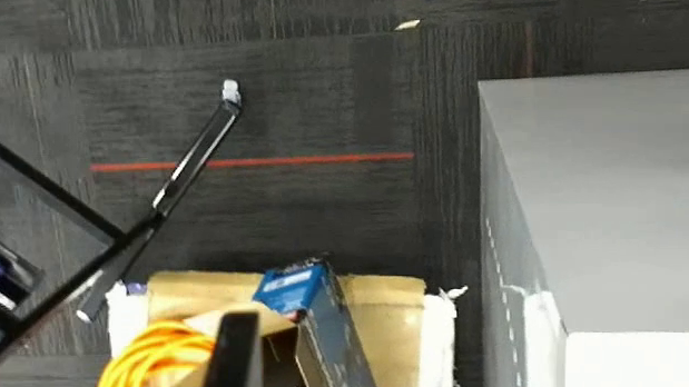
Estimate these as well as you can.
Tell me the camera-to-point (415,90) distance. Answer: 130 cm
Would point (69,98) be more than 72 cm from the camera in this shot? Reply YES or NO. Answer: YES
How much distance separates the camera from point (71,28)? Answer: 134 cm
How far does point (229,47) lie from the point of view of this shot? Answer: 132 cm
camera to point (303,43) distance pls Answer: 131 cm
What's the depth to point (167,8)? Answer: 132 cm
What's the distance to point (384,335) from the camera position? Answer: 135 cm
